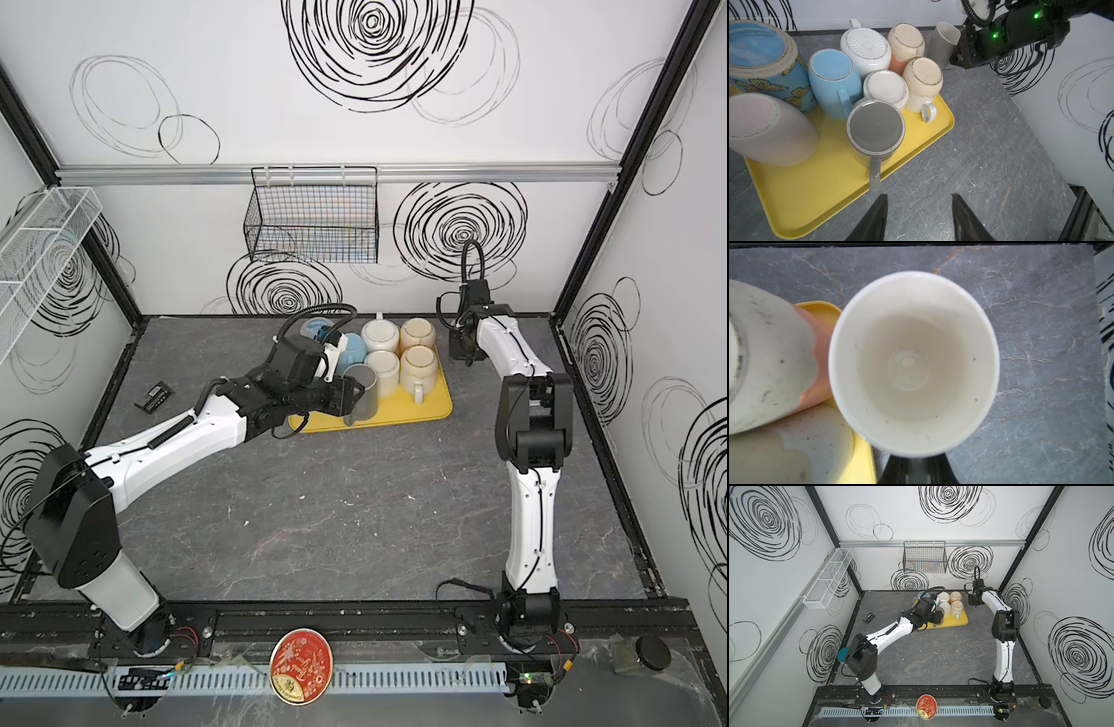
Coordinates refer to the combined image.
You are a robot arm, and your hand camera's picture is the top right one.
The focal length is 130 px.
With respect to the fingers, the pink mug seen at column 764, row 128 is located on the left.
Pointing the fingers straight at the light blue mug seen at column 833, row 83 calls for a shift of 123 mm left and 48 mm up.
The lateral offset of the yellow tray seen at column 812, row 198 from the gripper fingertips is 173 mm left.
